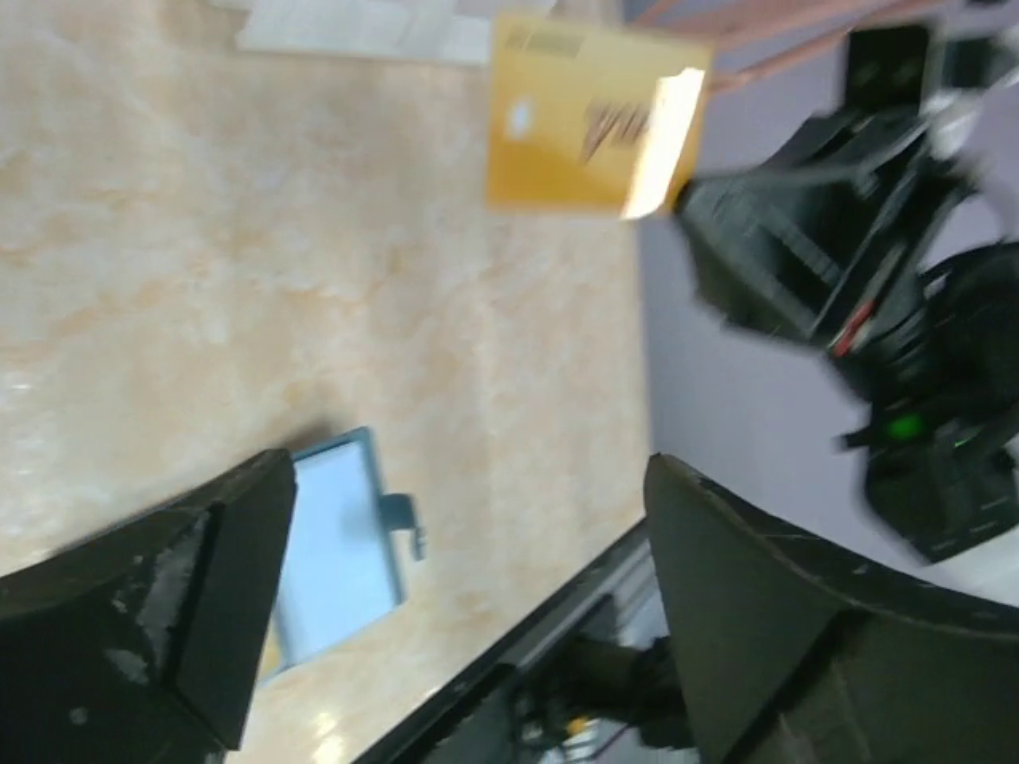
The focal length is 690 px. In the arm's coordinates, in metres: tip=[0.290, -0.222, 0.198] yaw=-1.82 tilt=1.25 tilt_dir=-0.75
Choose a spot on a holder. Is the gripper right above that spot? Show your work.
Holder: at (335, 549)
Where the gripper would land: (56, 465)
Error right in the image ≈ 0.128 m
Error up in the image ≈ -0.042 m
Image right, in the arm's axes = (cos(yaw), sin(yaw)) = (cos(-1.82), sin(-1.82)) = (-0.247, -0.969)
Image up, in the arm's axes = (-sin(yaw), cos(yaw)) = (0.969, -0.247)
Move = error right × image right + error up × image up = 0.128 × (-0.247, -0.969) + (-0.042) × (0.969, -0.247) = (-0.072, -0.114) m
New position = tip + move = (0.290, -0.222) + (-0.072, -0.114) = (0.218, -0.336) m
Length of the move = √((-0.072)² + (-0.114)²) = 0.135 m
Lined up (within 0.02 m)? 0.135 ≥ 0.02, so no
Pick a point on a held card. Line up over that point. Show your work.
Held card: at (589, 112)
Where the gripper would land: (56, 465)
Error right in the image ≈ 0.055 m
Error up in the image ≈ 0.105 m
Image right, in the arm's axes = (cos(yaw), sin(yaw)) = (cos(-1.82), sin(-1.82)) = (-0.247, -0.969)
Image up, in the arm's axes = (-sin(yaw), cos(yaw)) = (0.969, -0.247)
Move = error right × image right + error up × image up = 0.055 × (-0.247, -0.969) + 0.105 × (0.969, -0.247) = (0.088, -0.079) m
New position = tip + move = (0.290, -0.222) + (0.088, -0.079) = (0.378, -0.301) m
Length of the move = √(0.088² + (-0.079)²) = 0.118 m
Lined up before the move (within 0.02 m)? 0.118 ≥ 0.02, so no
